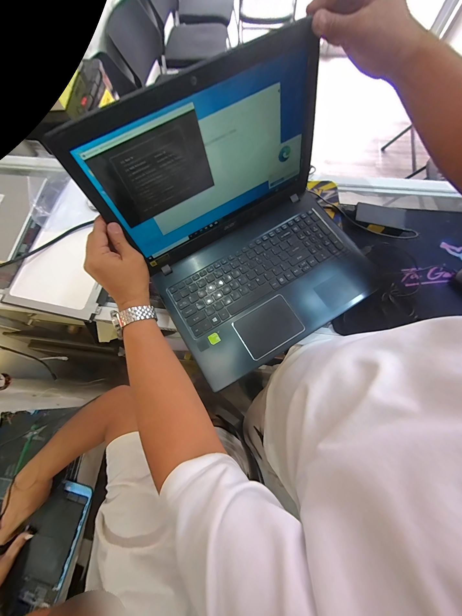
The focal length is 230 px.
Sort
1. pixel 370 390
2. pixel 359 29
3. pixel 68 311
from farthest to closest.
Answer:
pixel 68 311 > pixel 359 29 > pixel 370 390

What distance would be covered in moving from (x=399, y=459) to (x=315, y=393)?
0.134 metres

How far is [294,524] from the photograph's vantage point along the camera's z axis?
0.638 feet

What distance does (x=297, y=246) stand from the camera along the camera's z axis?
0.469m

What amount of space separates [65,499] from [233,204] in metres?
0.811

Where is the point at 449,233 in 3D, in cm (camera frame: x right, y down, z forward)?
(47.0, -16.1, 50.3)

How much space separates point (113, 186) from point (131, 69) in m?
1.702

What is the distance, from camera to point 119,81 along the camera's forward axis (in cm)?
137.6

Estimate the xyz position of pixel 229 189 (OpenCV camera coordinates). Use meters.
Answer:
(-0.002, -0.221, 0.434)

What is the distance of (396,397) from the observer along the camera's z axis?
24.1cm

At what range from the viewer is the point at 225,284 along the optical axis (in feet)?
1.470

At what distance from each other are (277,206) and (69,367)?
43.19 inches

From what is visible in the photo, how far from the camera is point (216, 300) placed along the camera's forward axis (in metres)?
0.440

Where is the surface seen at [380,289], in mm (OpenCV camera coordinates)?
(283, -35, 443)

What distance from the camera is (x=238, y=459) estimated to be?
2.435 feet

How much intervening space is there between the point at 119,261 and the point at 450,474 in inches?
15.50

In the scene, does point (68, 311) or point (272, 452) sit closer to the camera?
point (272, 452)

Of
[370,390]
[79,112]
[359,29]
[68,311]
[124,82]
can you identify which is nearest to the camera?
[370,390]

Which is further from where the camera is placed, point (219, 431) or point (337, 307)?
point (219, 431)

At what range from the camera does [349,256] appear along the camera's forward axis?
463 millimetres

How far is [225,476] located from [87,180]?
39.3cm

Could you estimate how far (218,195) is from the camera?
43.0 cm

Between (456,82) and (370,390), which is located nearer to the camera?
(370,390)
